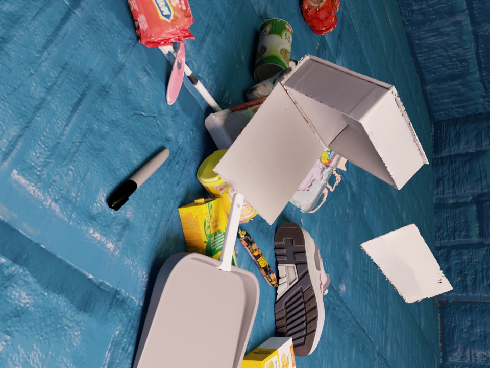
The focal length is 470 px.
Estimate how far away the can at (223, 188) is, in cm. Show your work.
Opposite edges: (211, 154), (244, 223)
Actual size ≈ 11.7 cm
Size in pixels = √((244 − 211)² + (223 − 154)²) = 76 px
Distance = focal length × actual size ÷ size in pixels = 470 × 11.7 ÷ 76 = 72.4 cm
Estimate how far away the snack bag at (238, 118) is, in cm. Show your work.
Opposite edges: (265, 96), (222, 149)
Actual size ≈ 11.6 cm
Size in pixels = √((265 − 222)² + (149 − 96)²) = 68 px
Distance = focal length × actual size ÷ size in pixels = 470 × 11.6 ÷ 68 = 80.2 cm
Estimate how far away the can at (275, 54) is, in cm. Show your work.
Opposite edges: (273, 18), (263, 80)
Actual size ≈ 12.3 cm
Size in pixels = √((273 − 263)² + (80 − 18)²) = 63 px
Distance = focal length × actual size ÷ size in pixels = 470 × 12.3 ÷ 63 = 91.8 cm
